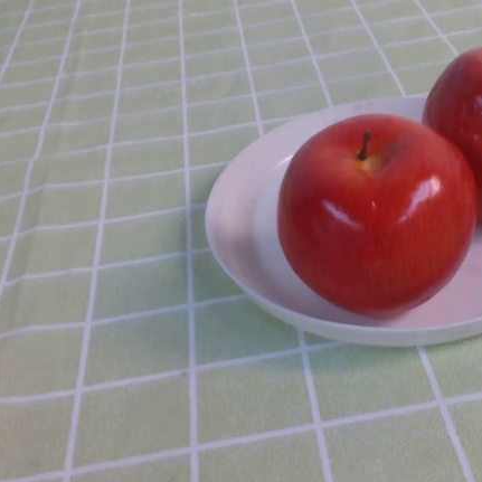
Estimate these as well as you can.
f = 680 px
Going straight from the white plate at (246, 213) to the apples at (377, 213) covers 12.7cm.
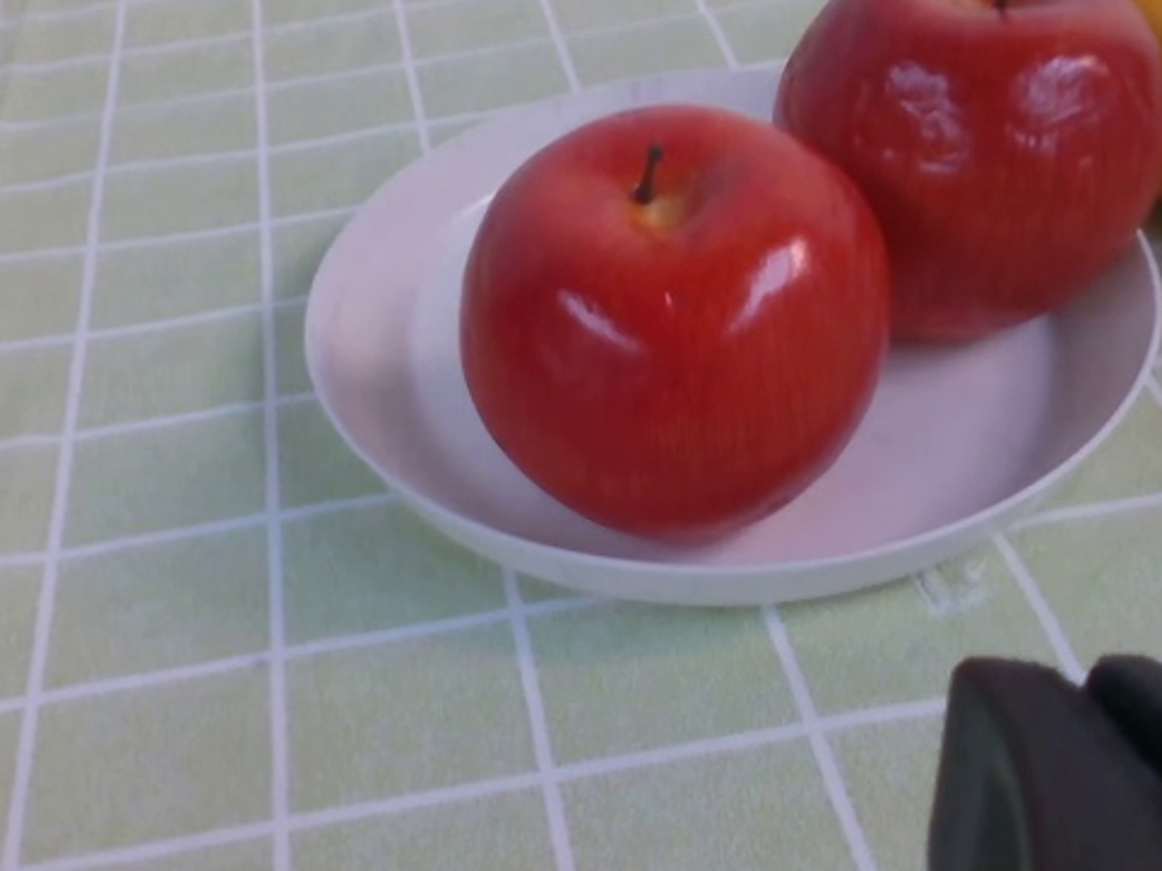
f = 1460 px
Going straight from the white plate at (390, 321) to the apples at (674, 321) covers 12.6cm.
